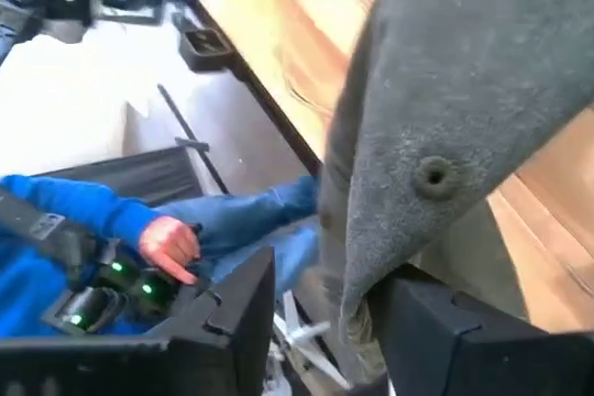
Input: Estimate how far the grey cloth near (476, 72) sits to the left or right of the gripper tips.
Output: Right by 2.6 cm
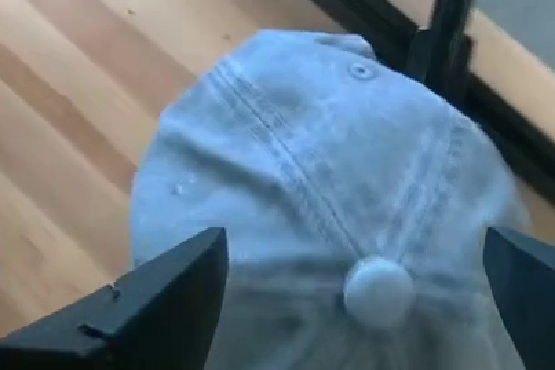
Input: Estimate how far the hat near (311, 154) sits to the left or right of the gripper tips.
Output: Left by 1.3 cm
